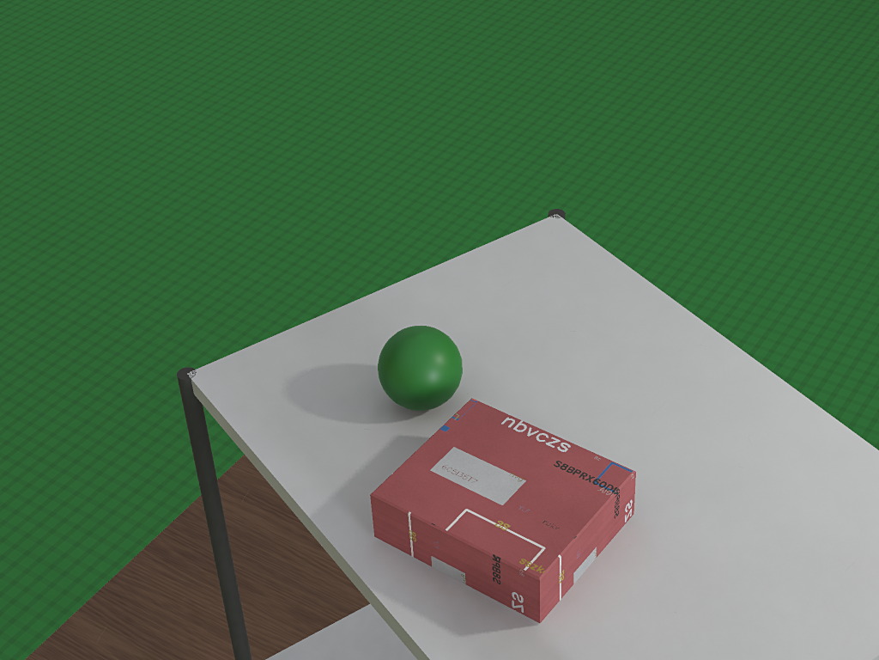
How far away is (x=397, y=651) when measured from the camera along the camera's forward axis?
87.7 centimetres

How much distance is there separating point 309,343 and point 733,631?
0.867 feet

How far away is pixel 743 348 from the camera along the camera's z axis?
8.627 ft

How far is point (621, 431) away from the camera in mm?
681

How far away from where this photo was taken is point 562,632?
591mm

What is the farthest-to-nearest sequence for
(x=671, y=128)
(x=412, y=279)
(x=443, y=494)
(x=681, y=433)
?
(x=671, y=128)
(x=412, y=279)
(x=681, y=433)
(x=443, y=494)

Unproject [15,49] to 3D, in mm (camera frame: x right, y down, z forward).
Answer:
(-1047, -693, 3654)

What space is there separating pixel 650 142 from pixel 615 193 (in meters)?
0.215

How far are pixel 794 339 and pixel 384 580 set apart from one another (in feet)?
6.989

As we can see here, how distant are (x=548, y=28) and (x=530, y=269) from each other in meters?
2.923

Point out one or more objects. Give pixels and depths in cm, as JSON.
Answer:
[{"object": "box", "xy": [504, 507], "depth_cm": 60.9}]

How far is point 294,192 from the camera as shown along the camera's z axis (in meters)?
3.093

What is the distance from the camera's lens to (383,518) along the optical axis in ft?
2.046

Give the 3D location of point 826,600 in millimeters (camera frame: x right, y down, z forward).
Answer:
(156, 109, 598)

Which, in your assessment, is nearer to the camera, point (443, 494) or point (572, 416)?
point (443, 494)

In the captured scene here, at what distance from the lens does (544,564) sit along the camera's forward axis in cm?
58.4

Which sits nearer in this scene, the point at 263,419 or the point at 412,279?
the point at 263,419

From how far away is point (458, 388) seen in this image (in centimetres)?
71.0
